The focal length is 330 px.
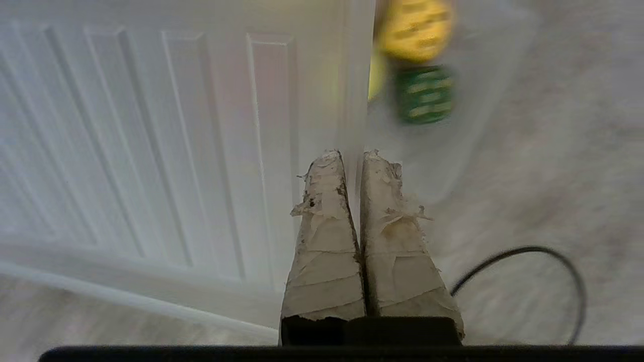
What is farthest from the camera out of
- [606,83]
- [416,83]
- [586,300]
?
[586,300]

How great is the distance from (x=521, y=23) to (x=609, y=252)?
13.93 inches

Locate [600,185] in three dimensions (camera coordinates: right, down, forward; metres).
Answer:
(0.367, 0.004, 0.428)

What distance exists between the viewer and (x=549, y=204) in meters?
0.428

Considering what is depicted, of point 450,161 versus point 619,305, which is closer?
point 450,161

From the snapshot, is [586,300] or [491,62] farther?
[586,300]

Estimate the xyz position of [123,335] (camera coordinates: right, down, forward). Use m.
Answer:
(-0.269, 0.204, 0.428)

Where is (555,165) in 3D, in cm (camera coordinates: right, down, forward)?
(29.5, -2.2, 41.2)

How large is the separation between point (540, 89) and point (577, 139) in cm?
8.8

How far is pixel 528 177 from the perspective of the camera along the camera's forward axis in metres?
0.412

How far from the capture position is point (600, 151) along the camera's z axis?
1.357ft

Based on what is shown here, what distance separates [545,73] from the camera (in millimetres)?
376

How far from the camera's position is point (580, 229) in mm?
446

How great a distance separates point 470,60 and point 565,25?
0.384ft

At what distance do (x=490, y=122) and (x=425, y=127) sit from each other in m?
0.081

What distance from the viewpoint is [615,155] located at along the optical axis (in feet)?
1.368

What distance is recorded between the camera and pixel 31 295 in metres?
0.398

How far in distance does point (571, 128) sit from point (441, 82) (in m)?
0.203

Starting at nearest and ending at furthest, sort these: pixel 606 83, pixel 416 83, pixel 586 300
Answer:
pixel 416 83 < pixel 606 83 < pixel 586 300

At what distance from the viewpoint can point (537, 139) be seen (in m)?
0.399

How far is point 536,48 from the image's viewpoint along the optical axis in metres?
0.366

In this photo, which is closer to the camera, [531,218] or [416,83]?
[416,83]
